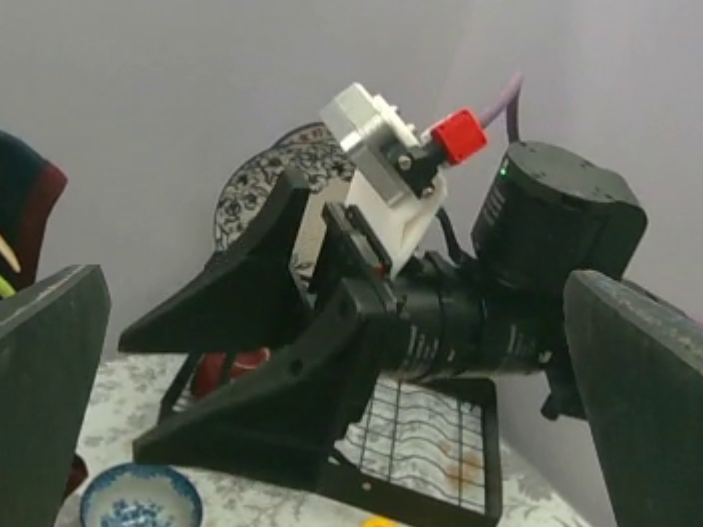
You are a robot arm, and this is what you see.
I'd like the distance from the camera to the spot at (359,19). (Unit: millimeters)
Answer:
Roughly 992 millimeters.
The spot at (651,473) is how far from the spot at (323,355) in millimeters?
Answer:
Estimated: 212 millimeters.
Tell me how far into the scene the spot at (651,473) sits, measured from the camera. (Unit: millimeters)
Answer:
It's 113 millimeters away.
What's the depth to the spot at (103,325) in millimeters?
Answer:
151 millimeters from the camera.
